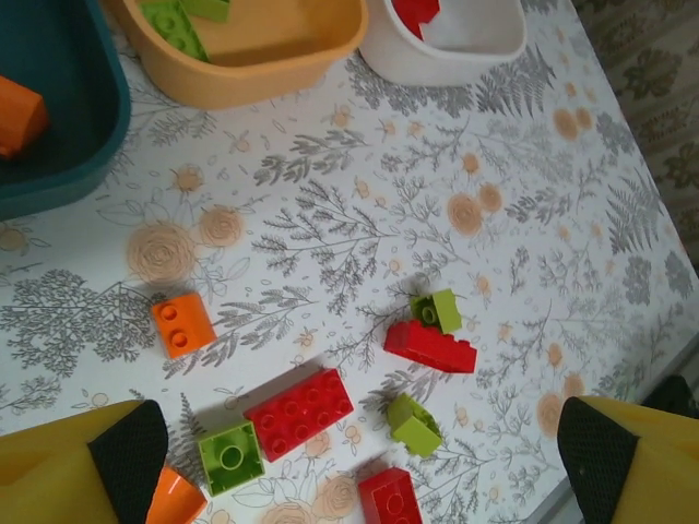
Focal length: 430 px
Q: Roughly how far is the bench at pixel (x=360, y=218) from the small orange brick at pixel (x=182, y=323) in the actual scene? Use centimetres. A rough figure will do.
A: About 16 centimetres
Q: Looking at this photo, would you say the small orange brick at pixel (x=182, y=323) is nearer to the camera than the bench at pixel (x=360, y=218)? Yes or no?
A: Yes
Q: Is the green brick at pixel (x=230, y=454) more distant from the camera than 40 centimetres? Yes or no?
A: No
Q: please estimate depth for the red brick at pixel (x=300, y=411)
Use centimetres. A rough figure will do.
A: About 27 centimetres
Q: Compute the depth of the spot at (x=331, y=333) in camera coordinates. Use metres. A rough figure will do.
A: About 0.31 metres
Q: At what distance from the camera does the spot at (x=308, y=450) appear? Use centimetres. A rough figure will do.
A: About 28 centimetres
